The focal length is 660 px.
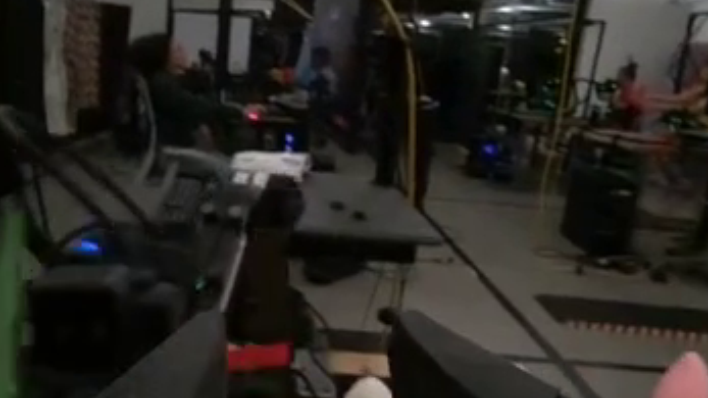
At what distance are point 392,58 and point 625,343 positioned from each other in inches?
95.90

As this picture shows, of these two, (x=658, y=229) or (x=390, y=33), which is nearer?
(x=390, y=33)

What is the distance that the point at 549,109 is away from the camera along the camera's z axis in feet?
19.722

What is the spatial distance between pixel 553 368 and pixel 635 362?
1.354ft

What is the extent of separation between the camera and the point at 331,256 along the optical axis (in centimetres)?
123.9

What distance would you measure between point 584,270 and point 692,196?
1204 millimetres

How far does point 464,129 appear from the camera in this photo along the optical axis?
20.543 ft

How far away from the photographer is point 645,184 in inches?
199.15

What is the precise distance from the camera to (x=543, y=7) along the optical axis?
592.1 cm

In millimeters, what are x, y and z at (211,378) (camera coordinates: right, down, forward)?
(-18, 23, 82)

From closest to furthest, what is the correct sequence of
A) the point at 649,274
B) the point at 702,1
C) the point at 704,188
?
the point at 649,274 → the point at 704,188 → the point at 702,1

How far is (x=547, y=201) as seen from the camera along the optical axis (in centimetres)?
597.9

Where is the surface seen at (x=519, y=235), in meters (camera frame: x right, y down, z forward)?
(1.165, 0.272, 5.025)

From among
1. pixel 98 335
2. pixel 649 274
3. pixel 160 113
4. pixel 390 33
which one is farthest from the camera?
pixel 649 274

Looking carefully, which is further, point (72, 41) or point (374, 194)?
point (72, 41)

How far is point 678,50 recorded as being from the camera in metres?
5.676

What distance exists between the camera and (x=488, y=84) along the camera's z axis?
6136mm

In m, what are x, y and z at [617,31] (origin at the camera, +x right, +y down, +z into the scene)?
(2.083, -1.344, 5.776)

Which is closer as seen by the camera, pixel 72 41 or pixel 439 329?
pixel 439 329

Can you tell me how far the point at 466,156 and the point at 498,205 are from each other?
2.356 ft

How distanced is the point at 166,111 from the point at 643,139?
333.4 centimetres

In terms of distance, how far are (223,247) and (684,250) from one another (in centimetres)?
495.5

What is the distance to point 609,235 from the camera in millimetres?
4760
